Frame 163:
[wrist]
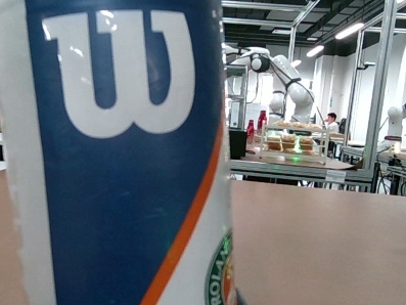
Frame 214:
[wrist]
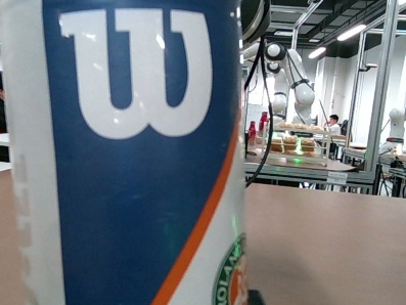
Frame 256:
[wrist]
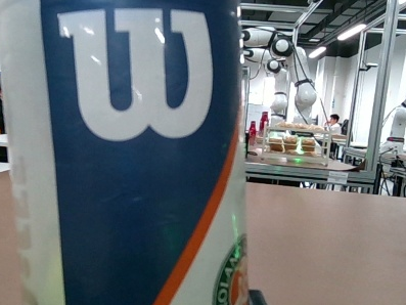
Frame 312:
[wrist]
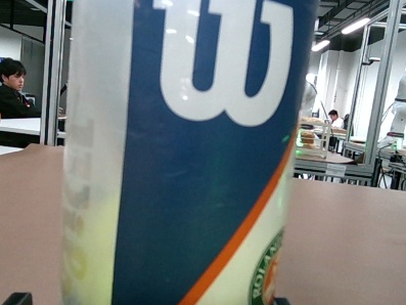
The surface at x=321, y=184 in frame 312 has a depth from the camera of 108.4 centimeters.
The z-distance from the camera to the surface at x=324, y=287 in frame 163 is 44.4 centimeters.
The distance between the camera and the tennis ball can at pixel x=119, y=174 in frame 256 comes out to 8.7 centimeters.
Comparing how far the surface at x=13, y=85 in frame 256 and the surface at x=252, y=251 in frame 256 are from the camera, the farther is the surface at x=252, y=251 in frame 256.
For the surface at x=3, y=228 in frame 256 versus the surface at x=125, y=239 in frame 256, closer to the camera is the surface at x=125, y=239 in frame 256.
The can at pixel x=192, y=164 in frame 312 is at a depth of 9.8 centimeters.
